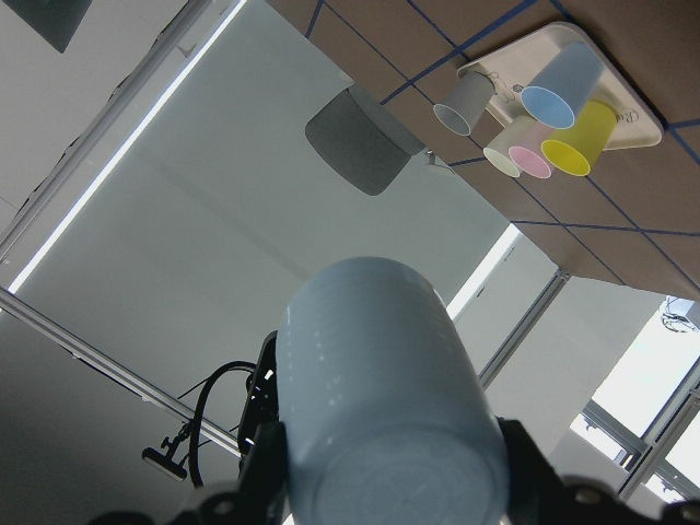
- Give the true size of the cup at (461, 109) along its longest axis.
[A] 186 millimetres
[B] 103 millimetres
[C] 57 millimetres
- [B]
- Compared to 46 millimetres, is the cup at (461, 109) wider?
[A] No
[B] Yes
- [B]
